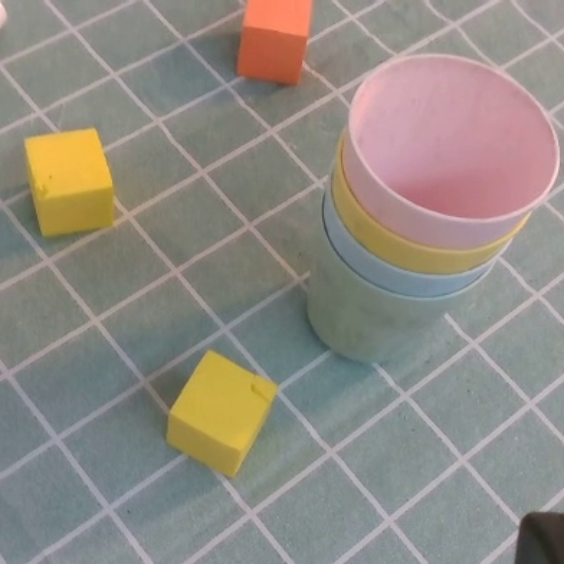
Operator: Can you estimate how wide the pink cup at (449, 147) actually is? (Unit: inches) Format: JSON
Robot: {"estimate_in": 3.0}
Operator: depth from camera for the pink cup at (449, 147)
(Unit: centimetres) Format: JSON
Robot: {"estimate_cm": 35.9}
